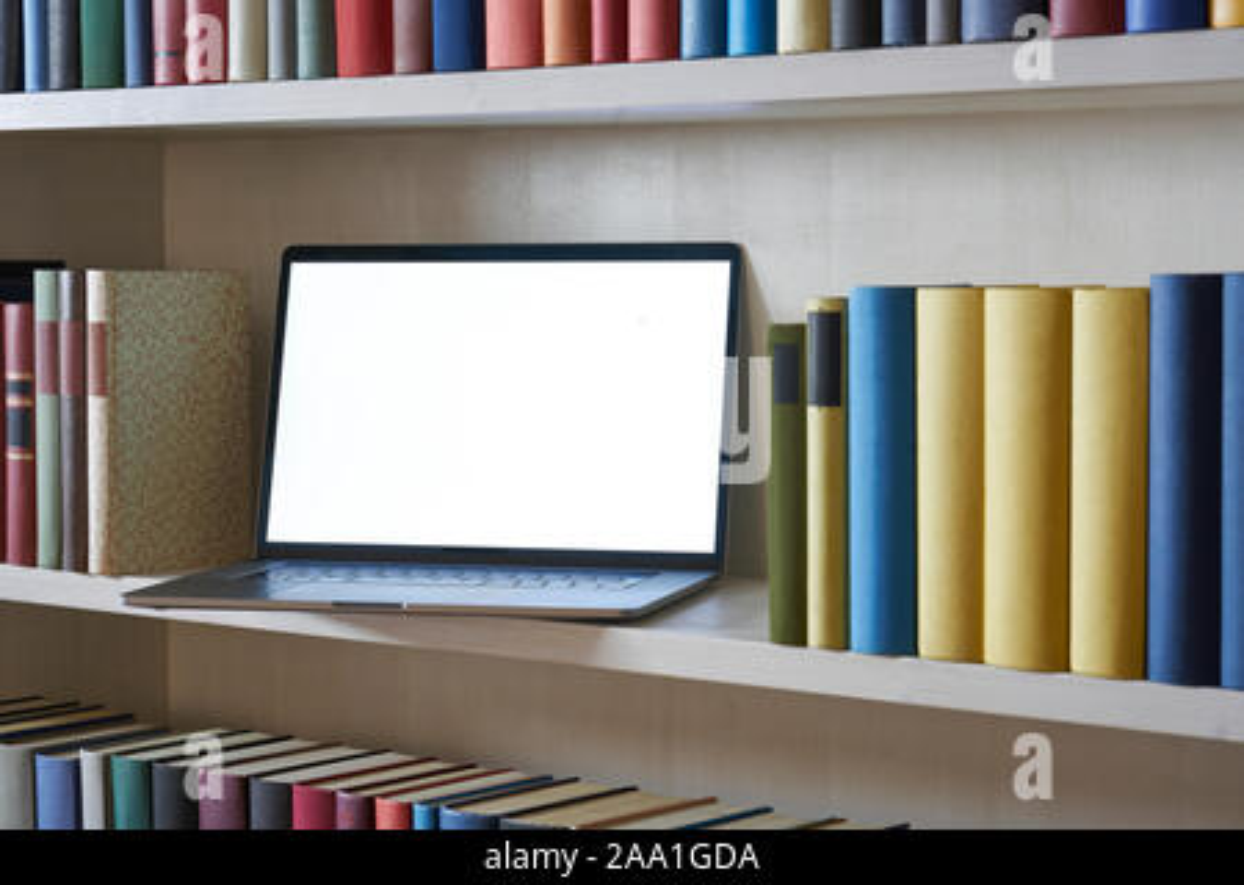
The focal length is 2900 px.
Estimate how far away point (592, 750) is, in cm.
229.4
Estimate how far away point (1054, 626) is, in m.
1.821
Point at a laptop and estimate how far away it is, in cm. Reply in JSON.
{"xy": [493, 432], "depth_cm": 222.7}
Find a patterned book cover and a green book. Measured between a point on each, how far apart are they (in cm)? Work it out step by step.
Patterned book cover: at (167, 421), depth ~ 224.0 cm
Green book: at (789, 488), depth ~ 190.9 cm
Gap across the image ~ 46.4 cm
Depth gap = 224.0 - 190.9 = 33.1 cm
Straight-line distance = sqrt(gap across the image**2 + depth gap**2) = sqrt(46.4**2 + 33.1**2) = 57.0 cm
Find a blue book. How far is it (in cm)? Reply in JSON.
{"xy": [1184, 479], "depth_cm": 175.6}
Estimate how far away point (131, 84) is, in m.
2.177
